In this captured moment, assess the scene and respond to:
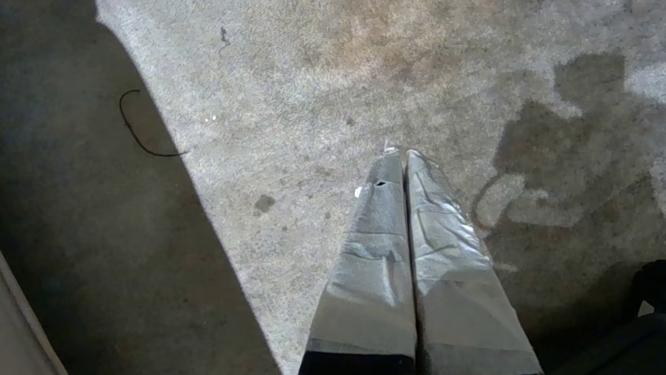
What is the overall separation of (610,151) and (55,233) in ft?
2.14

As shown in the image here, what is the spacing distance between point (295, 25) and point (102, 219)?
0.32 m

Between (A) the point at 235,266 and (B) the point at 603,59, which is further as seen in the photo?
(A) the point at 235,266

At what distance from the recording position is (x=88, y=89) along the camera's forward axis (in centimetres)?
51.3

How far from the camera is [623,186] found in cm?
47.4

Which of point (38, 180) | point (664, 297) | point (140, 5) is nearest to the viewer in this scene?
point (664, 297)

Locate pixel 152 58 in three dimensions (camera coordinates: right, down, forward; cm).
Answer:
(-19.8, -14.2, 50.0)

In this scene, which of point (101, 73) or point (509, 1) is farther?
point (101, 73)

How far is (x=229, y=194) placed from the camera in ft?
1.70

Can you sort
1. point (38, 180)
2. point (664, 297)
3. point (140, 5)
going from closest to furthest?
point (664, 297)
point (140, 5)
point (38, 180)

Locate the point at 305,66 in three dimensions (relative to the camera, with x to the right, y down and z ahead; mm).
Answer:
(-29, -132, 484)

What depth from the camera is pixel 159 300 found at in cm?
55.4

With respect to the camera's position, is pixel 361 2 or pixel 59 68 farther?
pixel 59 68

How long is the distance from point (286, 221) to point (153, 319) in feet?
0.70

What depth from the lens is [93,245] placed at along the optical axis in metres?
0.55

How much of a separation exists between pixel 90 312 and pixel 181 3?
39.0cm

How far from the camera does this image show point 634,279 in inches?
18.92

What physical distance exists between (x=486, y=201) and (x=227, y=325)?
34.6 cm

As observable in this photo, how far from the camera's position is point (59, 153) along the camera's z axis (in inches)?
20.88

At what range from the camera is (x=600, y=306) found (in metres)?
0.51

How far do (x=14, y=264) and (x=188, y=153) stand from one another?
0.27 meters

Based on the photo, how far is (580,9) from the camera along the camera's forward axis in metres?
0.44

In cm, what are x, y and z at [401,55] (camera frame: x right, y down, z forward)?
(7.4, -14.2, 47.2)
